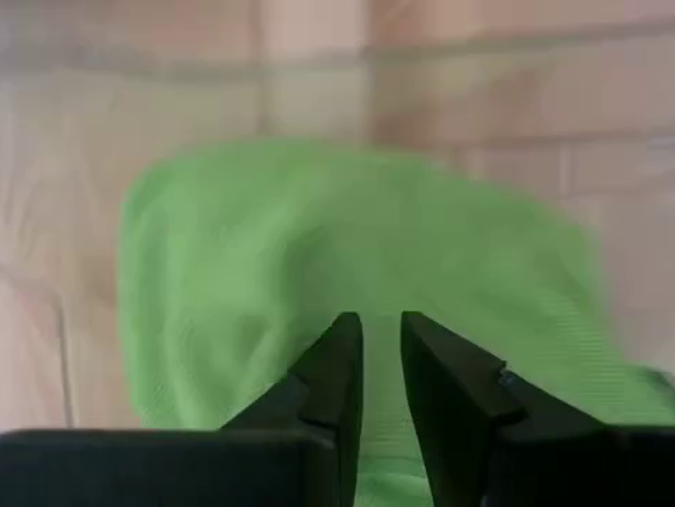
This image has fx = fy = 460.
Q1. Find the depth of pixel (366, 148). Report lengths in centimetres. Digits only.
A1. 18.8

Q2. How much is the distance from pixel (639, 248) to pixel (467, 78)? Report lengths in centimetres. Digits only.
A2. 9.5

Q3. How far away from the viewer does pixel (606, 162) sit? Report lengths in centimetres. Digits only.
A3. 17.8

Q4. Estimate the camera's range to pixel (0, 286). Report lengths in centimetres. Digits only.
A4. 21.0

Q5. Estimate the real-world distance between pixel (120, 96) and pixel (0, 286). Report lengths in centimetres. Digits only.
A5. 10.5

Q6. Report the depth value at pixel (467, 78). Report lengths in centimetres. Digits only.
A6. 18.3

